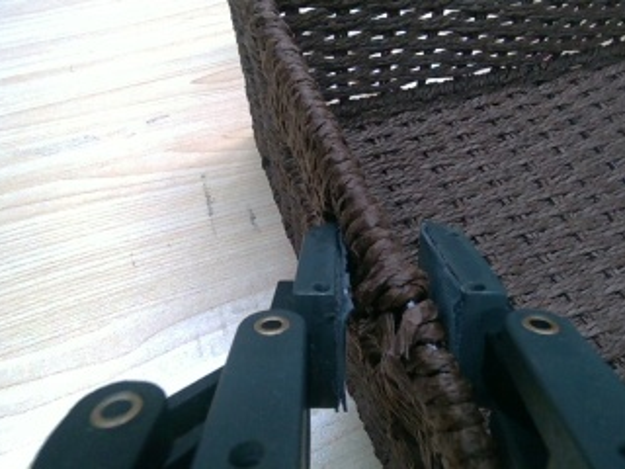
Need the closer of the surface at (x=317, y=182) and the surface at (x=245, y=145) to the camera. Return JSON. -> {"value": "surface at (x=317, y=182)"}
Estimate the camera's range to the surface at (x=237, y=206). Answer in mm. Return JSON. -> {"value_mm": 234}
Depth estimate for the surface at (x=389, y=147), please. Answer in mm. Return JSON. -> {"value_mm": 240}
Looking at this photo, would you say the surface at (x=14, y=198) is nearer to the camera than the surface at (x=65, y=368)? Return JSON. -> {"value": false}
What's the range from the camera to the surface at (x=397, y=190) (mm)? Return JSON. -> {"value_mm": 224}
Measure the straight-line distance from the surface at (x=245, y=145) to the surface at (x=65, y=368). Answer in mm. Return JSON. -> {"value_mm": 147}
